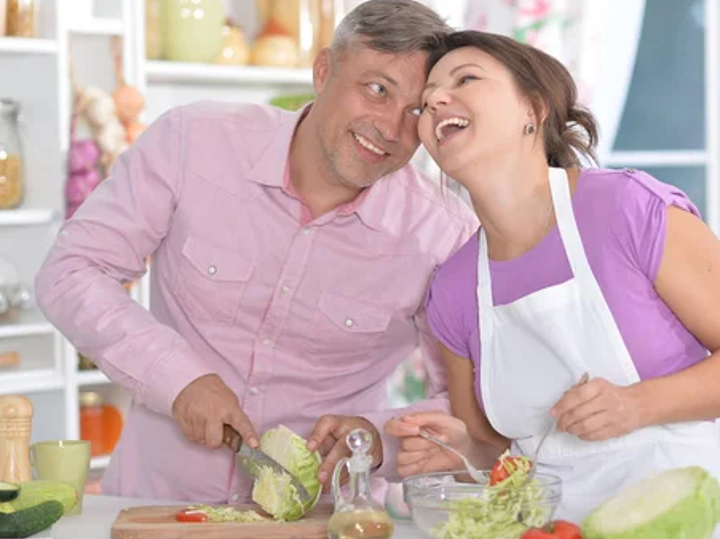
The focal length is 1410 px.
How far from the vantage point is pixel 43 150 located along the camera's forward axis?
3.59m

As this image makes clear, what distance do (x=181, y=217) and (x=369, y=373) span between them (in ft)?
1.56

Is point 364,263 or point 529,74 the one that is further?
point 364,263

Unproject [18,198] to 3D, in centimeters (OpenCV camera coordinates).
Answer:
(-87, -18, 358)

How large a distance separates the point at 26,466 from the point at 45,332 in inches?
52.1

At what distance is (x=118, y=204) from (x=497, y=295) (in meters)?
0.76

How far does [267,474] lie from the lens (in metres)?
2.17

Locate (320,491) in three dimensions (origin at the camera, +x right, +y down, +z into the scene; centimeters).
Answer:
(-6, 35, 220)

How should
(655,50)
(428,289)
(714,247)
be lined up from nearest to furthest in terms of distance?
(714,247) → (428,289) → (655,50)

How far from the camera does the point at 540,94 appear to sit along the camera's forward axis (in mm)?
2245

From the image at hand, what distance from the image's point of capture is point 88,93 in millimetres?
3631

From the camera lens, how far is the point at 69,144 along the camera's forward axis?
3.58m

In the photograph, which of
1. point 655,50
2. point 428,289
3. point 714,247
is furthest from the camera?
point 655,50

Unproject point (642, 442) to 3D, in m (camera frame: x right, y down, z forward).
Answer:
(0.43, 0.26, 2.13)

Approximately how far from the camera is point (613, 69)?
4.31m

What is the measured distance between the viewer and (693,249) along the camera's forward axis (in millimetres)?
2079

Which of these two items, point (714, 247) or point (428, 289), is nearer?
point (714, 247)

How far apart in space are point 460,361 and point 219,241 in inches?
21.5

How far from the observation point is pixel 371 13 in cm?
248

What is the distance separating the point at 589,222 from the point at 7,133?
1.83m

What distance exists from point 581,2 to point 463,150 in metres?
2.05

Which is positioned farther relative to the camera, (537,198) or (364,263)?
(364,263)

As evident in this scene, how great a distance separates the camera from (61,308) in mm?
2515
